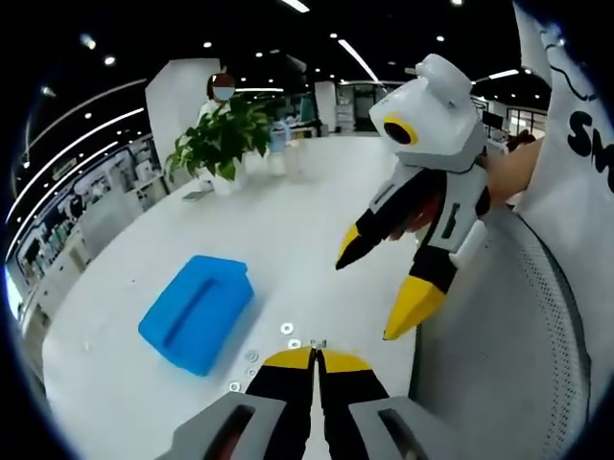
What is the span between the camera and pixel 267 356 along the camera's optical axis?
0.217 metres

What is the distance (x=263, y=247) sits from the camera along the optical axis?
0.389 m

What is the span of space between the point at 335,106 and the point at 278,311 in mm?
6403

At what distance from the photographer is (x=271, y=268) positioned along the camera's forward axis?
340 millimetres

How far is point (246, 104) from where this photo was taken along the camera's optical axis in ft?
1.671

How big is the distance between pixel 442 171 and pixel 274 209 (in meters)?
0.440

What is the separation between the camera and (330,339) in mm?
228

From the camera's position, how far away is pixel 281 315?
0.263 metres

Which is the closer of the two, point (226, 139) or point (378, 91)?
point (226, 139)

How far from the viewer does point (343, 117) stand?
16.868 ft

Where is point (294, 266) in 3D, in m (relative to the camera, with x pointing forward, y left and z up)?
(0.337, 0.040, -0.032)

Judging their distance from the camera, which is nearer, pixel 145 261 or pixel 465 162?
pixel 465 162

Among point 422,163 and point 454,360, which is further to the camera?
point 454,360

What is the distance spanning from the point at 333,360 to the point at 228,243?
0.389 metres

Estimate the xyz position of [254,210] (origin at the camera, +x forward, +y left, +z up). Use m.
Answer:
(0.524, 0.172, 0.102)

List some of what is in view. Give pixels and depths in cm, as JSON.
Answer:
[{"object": "container", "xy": [197, 311], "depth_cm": 27.1}]

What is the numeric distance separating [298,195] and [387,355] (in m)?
0.474

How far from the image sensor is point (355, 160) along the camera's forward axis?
0.805m
